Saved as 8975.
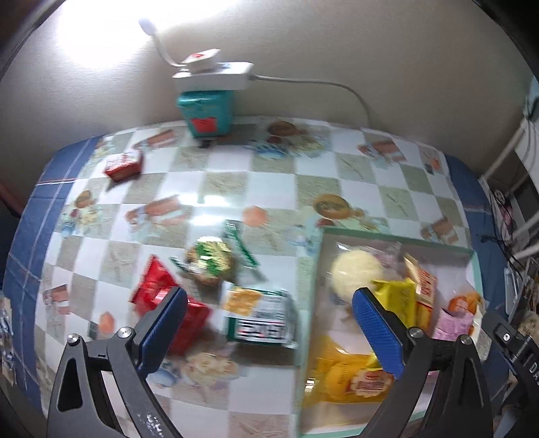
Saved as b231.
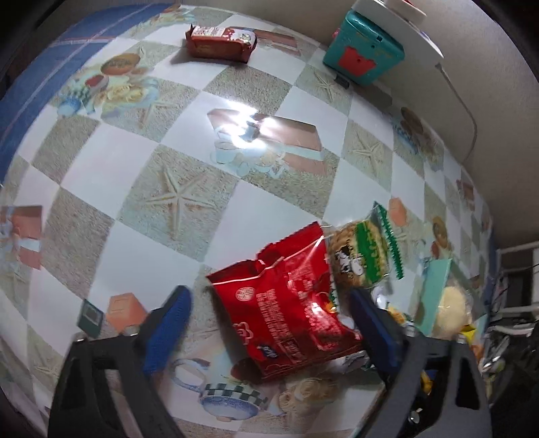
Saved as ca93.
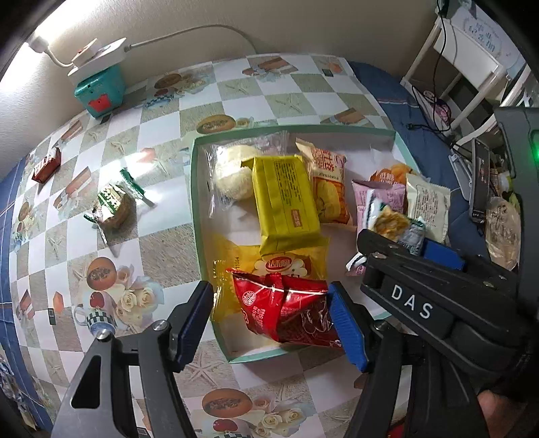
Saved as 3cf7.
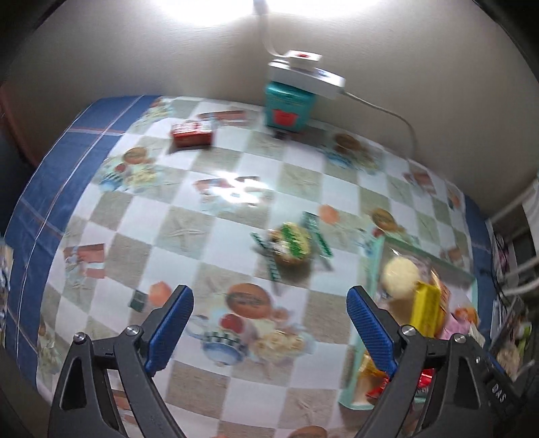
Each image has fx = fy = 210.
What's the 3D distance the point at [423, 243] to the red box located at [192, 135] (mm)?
426 mm.
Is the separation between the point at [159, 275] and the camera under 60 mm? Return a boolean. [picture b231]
False
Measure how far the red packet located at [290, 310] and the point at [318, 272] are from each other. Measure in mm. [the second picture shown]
24 mm.
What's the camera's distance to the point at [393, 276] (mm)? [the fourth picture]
223 mm.
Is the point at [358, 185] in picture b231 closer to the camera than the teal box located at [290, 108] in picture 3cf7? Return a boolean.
True
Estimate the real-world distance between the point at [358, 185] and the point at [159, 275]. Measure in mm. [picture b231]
167 mm.
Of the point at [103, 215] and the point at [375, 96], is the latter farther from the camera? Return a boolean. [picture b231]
True
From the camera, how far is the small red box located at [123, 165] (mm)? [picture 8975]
262 mm.
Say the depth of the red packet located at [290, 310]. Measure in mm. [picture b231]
96 mm.
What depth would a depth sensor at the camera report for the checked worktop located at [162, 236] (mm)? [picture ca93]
198 mm.
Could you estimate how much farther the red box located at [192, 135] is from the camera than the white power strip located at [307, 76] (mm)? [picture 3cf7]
41 mm.
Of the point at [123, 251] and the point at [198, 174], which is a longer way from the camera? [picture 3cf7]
The point at [198, 174].
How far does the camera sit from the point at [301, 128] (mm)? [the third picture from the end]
157 mm.
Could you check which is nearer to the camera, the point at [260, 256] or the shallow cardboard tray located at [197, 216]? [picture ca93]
The point at [260, 256].
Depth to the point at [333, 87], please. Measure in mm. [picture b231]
183 mm.
